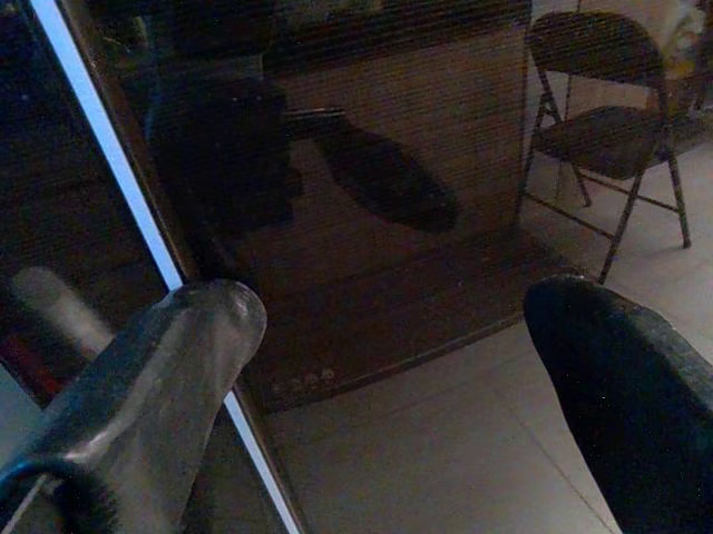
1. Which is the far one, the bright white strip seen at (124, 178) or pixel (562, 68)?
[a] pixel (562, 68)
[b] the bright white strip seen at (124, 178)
[a]
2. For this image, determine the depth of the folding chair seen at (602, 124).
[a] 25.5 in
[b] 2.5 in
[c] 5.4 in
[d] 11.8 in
[c]
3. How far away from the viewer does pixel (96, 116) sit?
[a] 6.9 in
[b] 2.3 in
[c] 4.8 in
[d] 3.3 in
[d]
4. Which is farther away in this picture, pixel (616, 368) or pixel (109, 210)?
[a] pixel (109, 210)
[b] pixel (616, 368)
[a]
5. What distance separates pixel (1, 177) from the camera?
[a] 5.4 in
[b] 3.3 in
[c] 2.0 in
[b]
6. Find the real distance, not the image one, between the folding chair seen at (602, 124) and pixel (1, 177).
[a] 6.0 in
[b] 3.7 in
[a]
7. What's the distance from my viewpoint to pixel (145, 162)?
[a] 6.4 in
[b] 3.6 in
[b]
